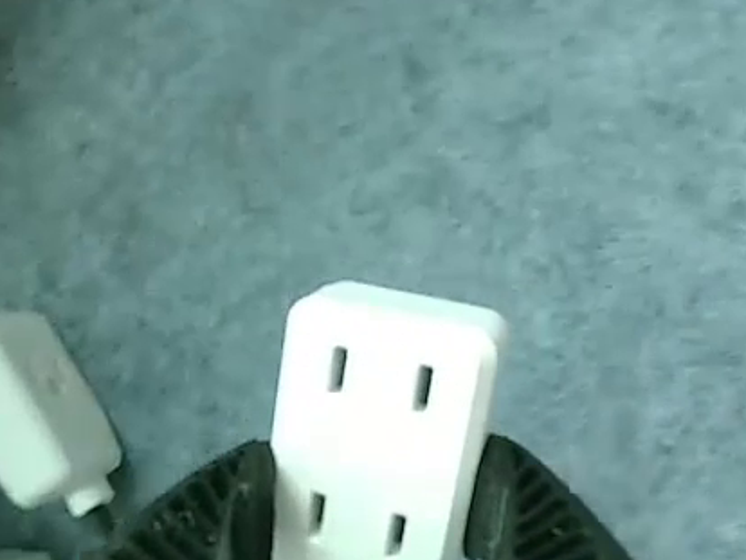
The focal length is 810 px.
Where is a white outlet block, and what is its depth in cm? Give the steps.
Location: (384, 395)
Edges: (272, 443), (472, 479)
Apparent span = sqrt((472 - 272)^2 + (479 - 443)^2) = 203 px
True span: about 3.0 cm
Depth = focal length * true span / apparent span = 810 * 3.0 / 203 = 12.0 cm
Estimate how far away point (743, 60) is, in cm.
17.8
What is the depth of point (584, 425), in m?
0.191
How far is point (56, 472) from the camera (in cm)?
20.2
